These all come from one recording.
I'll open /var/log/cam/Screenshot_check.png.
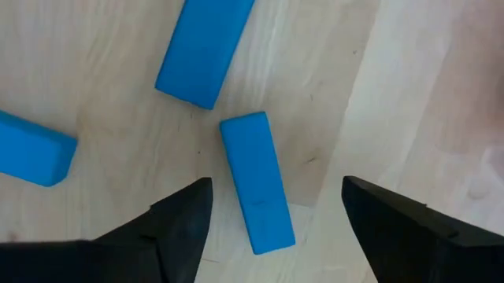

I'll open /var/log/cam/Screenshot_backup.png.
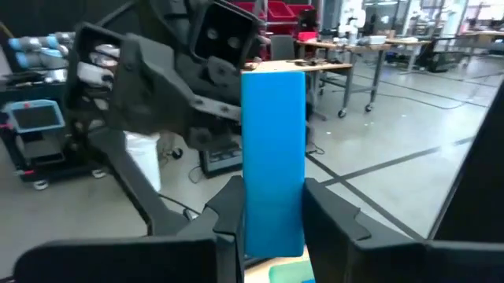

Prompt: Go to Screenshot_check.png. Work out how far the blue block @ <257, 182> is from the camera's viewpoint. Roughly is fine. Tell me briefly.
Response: I'd say 0.13 metres.

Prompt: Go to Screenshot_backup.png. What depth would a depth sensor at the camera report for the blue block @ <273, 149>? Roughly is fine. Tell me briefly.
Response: 0.09 metres from the camera.

